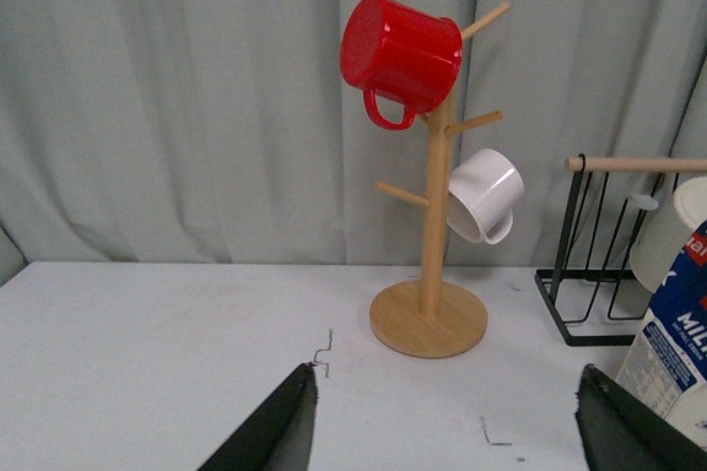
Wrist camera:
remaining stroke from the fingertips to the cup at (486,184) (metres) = 0.357
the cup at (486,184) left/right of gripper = right
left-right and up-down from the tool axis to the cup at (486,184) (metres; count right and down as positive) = (0.079, 0.095)
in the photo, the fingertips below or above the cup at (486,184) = below
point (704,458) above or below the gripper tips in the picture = below
